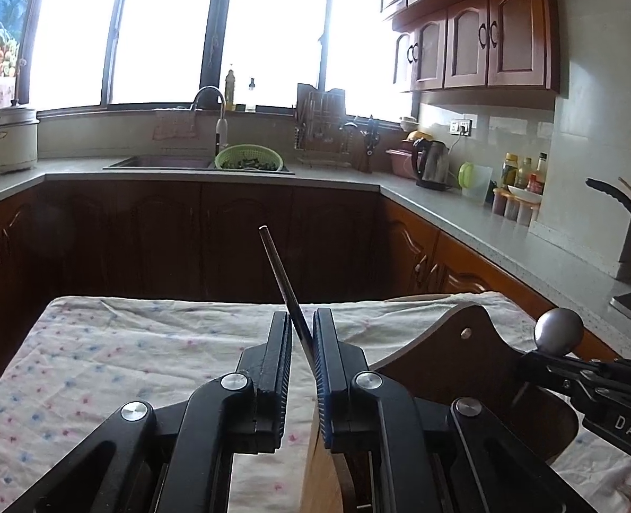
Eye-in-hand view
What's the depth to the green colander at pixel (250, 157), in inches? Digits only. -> 57.9
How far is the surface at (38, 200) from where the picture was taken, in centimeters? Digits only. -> 95.6
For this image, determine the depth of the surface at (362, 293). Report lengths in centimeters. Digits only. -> 145.6
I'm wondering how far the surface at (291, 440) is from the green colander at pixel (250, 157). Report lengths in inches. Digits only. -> 54.9
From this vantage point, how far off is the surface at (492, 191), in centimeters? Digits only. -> 121.9
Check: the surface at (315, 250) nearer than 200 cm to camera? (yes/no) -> yes
